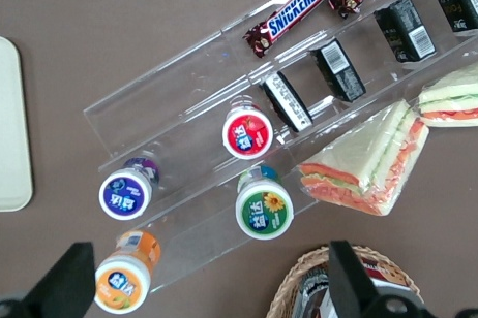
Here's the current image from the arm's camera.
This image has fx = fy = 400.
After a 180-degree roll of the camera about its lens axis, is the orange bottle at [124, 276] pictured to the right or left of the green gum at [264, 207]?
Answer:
Right
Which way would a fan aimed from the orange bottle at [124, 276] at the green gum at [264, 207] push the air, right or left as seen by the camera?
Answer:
Right
